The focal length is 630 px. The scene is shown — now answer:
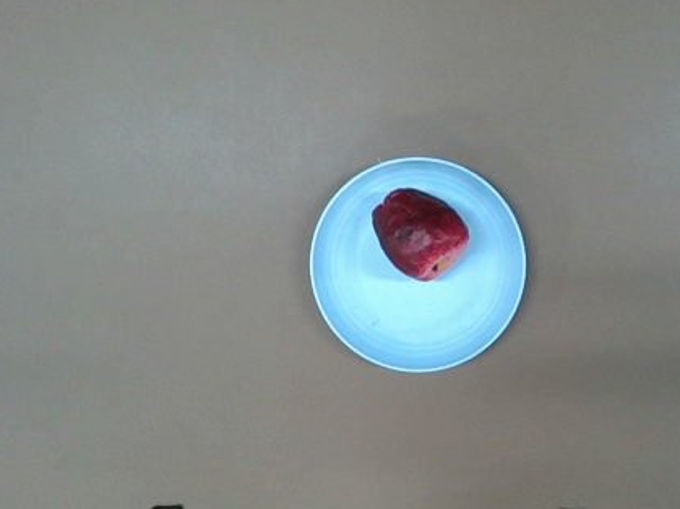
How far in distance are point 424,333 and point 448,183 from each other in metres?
0.143

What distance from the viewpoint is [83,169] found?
64.4 cm

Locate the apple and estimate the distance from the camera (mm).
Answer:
[419, 232], 529 mm

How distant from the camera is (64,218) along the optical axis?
2.141ft

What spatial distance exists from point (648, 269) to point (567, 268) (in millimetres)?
76

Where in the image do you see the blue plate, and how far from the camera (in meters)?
[438,328], 0.595 meters

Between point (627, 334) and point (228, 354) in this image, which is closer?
point (627, 334)

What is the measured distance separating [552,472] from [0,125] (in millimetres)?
638

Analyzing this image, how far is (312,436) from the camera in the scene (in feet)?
2.082

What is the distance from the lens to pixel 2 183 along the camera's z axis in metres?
0.659

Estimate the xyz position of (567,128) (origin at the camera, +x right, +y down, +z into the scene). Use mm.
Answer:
(208, -115, 565)

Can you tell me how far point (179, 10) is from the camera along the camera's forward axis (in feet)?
2.011

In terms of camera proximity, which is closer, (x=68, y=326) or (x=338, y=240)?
(x=338, y=240)

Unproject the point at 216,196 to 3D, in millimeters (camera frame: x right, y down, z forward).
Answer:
(-116, -54, 625)

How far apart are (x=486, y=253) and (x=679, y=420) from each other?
0.255 m

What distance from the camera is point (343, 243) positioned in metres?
0.601

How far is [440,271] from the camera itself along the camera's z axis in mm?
551

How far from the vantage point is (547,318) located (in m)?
0.584

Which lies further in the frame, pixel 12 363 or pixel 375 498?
pixel 12 363
